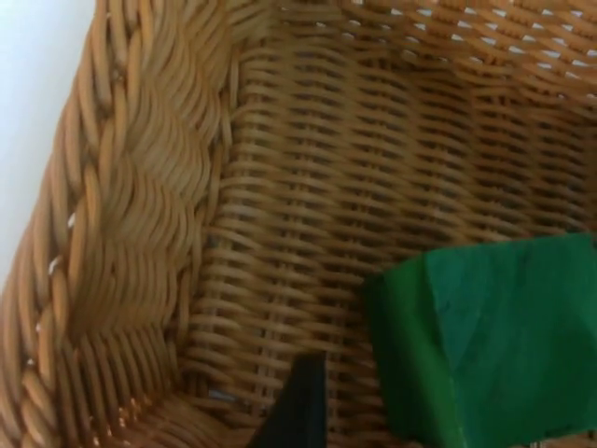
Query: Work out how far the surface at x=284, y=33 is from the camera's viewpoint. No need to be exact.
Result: About 20 cm.
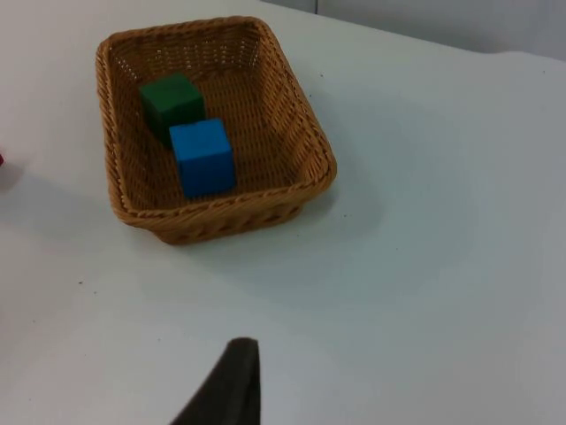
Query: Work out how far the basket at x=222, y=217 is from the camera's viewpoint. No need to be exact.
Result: About 45 cm.
